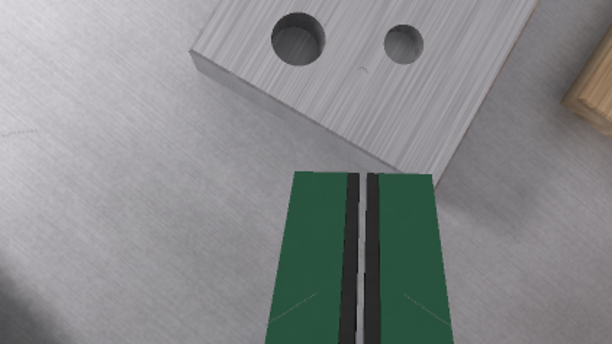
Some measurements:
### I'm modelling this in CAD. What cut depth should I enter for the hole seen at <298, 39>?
About 16 mm

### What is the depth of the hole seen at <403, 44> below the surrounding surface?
About 8 mm

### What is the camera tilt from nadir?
About 3 degrees

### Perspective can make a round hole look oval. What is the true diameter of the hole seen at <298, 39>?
About 9 mm

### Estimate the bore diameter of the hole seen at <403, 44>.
About 7 mm

